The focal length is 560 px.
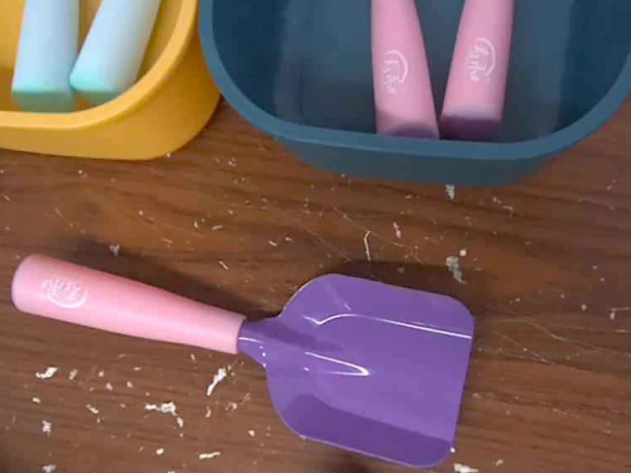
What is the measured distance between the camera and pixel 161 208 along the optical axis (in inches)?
11.58

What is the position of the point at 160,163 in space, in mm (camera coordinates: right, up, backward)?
(-79, 33, -300)

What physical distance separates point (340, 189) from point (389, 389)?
0.314ft

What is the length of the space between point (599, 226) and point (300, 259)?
140mm

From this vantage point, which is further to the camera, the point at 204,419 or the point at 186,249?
the point at 186,249

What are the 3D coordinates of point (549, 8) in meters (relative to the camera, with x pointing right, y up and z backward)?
(0.115, 0.101, -0.283)

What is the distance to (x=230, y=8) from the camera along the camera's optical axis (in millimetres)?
246

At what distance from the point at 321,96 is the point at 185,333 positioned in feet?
0.418

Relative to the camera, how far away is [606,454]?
23.3 cm

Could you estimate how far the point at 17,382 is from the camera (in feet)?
0.923

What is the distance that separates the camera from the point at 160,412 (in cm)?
26.7

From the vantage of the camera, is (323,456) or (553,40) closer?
(323,456)

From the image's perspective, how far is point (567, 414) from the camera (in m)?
0.239

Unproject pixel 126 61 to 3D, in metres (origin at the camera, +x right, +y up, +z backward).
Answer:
(-0.088, 0.075, -0.280)

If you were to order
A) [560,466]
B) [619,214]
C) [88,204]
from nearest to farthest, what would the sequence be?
[560,466] < [619,214] < [88,204]

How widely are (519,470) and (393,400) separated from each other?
0.064 metres

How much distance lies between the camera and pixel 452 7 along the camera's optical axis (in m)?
0.289

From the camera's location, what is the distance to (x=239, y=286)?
277 mm

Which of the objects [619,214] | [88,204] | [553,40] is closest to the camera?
[619,214]

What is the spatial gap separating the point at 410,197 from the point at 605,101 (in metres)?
0.096

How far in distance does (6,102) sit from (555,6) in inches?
11.16

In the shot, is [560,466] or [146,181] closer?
[560,466]

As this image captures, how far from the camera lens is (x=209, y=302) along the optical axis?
0.910 feet
